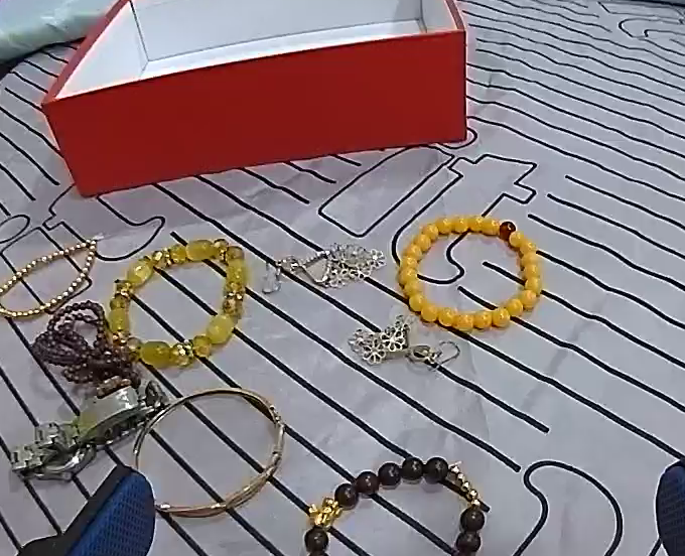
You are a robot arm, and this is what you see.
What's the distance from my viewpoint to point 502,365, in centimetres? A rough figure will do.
23 centimetres
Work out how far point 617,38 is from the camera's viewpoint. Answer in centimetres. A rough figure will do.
41 centimetres
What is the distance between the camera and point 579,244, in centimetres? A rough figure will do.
27 centimetres
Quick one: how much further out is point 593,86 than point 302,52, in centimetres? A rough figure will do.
7 centimetres
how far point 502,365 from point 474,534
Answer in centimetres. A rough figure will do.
7 centimetres
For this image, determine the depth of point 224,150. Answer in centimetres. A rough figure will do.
33 centimetres
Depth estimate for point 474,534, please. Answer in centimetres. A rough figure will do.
18 centimetres
